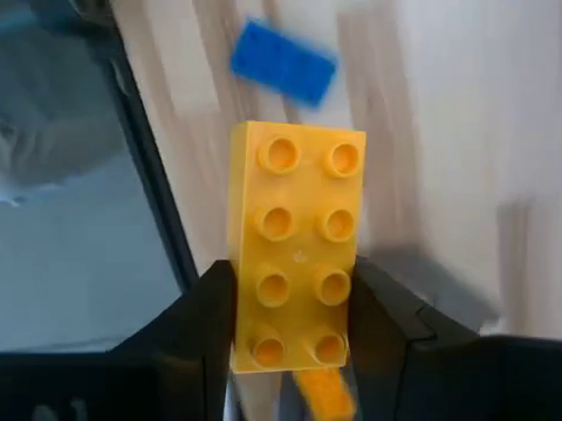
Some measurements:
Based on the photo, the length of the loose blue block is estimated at 6.7 cm.
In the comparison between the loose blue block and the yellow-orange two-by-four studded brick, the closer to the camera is the yellow-orange two-by-four studded brick.
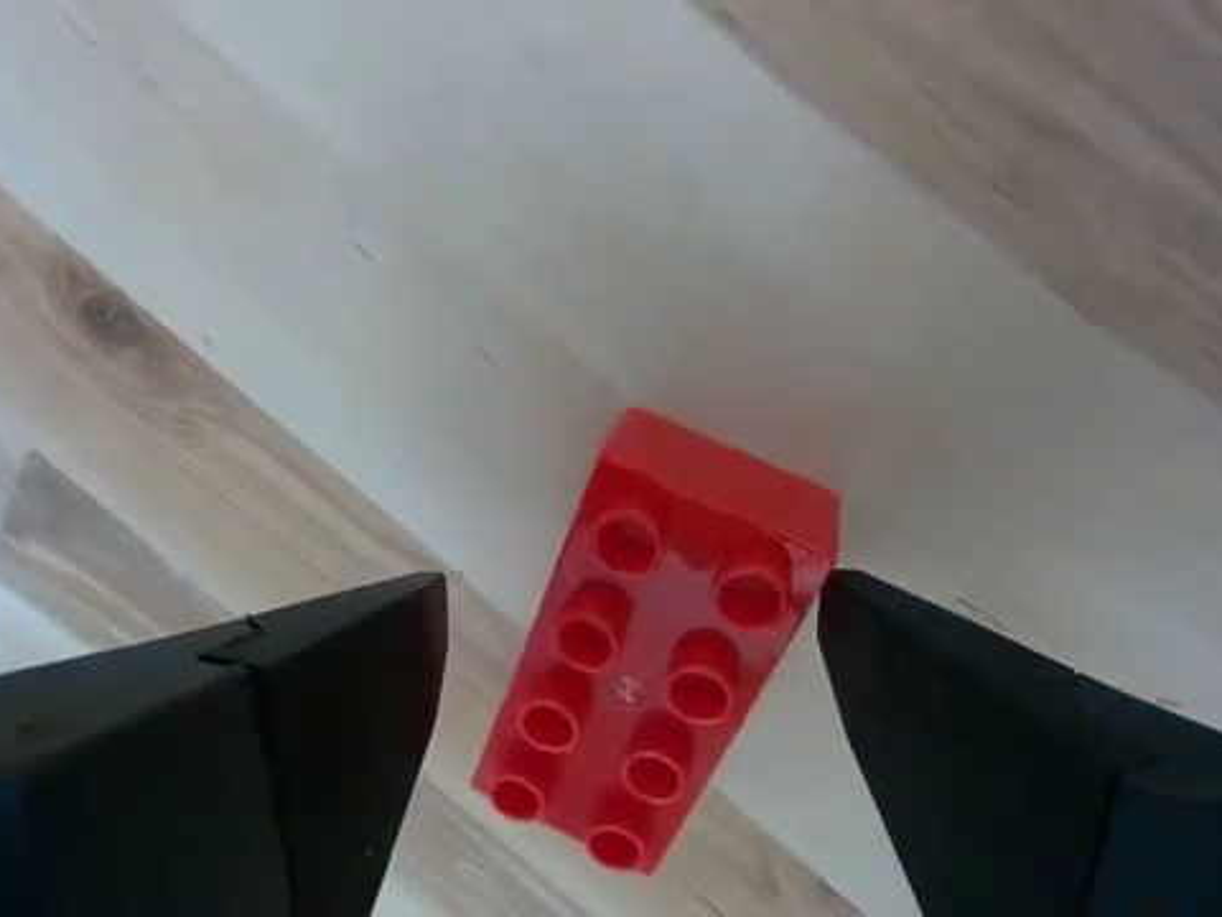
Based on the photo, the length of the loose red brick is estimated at 6.0 cm.
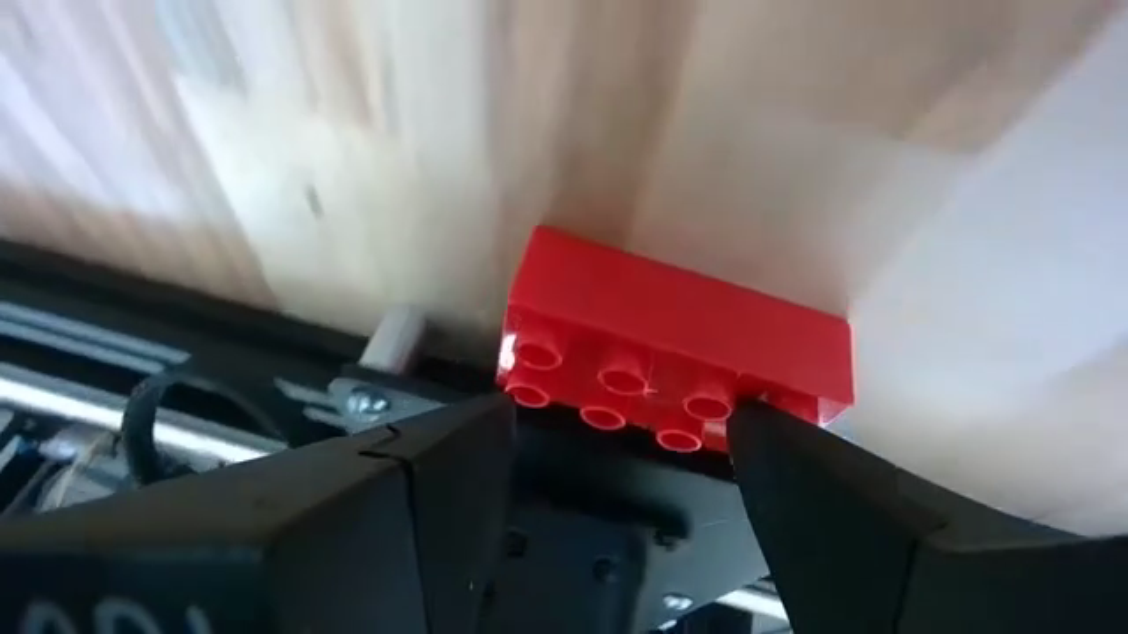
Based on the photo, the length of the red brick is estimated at 6.0 cm.
